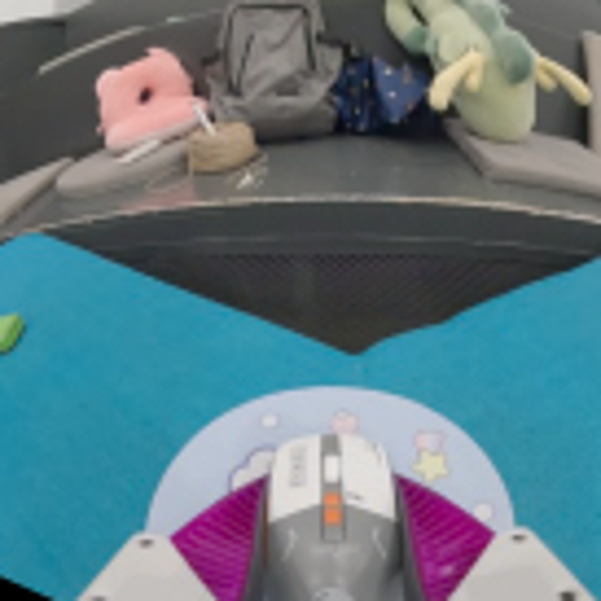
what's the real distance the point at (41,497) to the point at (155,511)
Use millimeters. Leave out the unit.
96
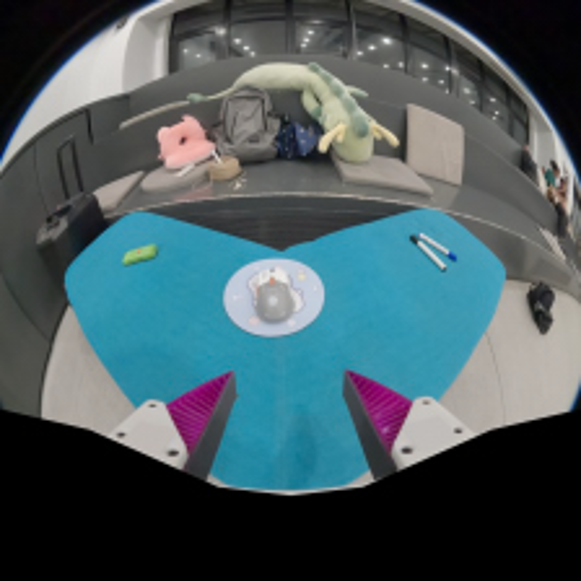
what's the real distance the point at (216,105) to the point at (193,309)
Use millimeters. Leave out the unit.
1195
